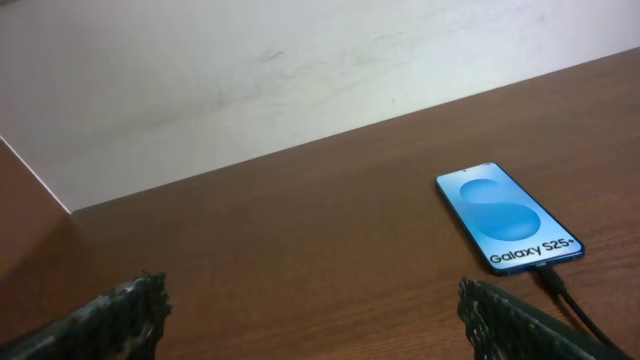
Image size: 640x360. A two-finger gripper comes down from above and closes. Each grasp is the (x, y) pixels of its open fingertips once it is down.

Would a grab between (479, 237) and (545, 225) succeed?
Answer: No

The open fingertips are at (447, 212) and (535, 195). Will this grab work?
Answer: Yes

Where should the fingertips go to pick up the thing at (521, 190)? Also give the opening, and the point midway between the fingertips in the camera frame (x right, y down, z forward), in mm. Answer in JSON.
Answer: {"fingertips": [[453, 222], [541, 200]], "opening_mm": 90, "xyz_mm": [181, 32, 332]}

